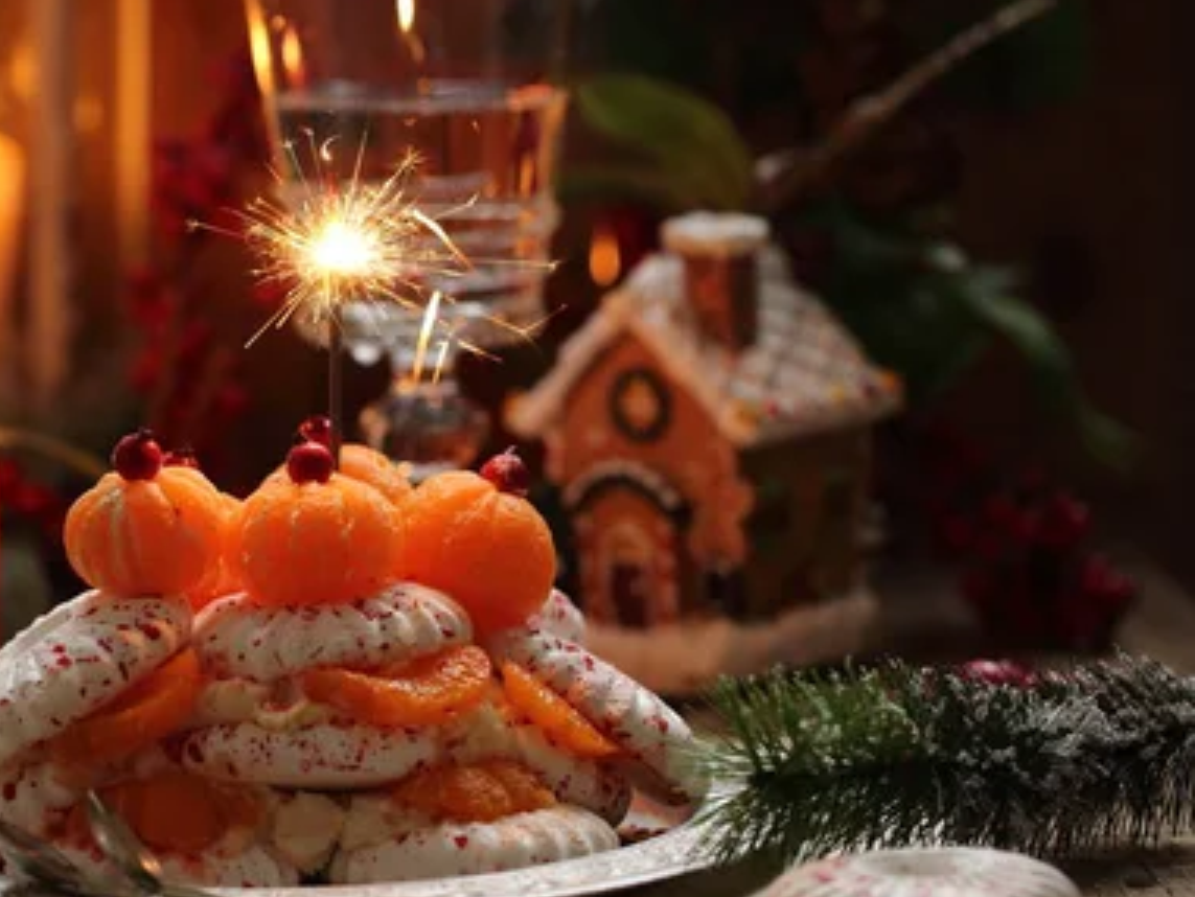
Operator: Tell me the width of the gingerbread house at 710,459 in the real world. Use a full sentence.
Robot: The physical width of the gingerbread house at 710,459 comes out to 0.3 ft.
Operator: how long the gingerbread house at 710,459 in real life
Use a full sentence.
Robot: The longest measurement of the gingerbread house at 710,459 is around 0.5 ft.
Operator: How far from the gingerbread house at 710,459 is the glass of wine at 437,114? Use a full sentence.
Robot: The gingerbread house at 710,459 lies at a distance from the glass of wine at 437,114 of about 0.5 ft.
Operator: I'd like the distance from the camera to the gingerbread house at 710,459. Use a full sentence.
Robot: The range from the camera to the gingerbread house at 710,459 is 5.0 ft.
